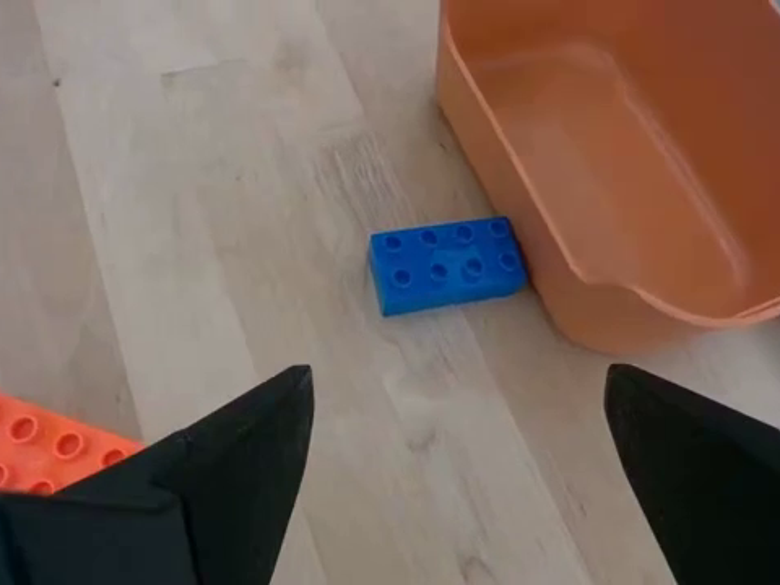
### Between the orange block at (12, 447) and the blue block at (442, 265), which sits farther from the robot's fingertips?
orange block

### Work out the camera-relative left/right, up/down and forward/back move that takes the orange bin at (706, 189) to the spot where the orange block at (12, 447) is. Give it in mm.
left 288 / down 106 / back 108

